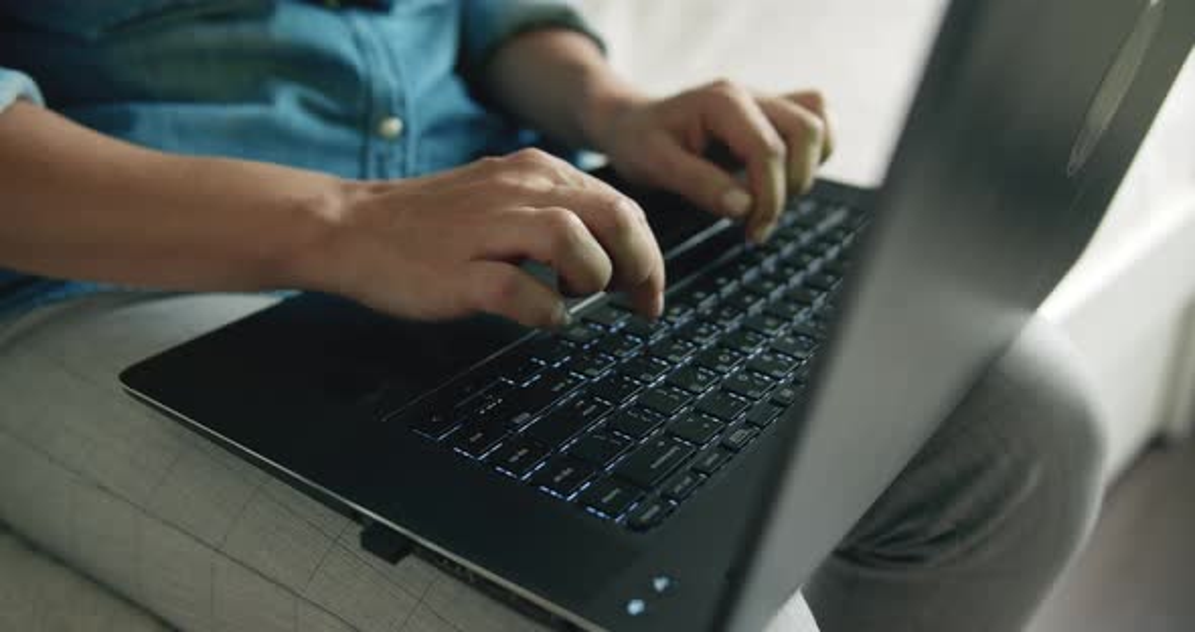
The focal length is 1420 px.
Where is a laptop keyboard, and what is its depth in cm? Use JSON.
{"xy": [655, 381], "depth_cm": 61.6}
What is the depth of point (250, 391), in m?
0.596
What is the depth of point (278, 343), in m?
0.631
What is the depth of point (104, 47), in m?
0.713
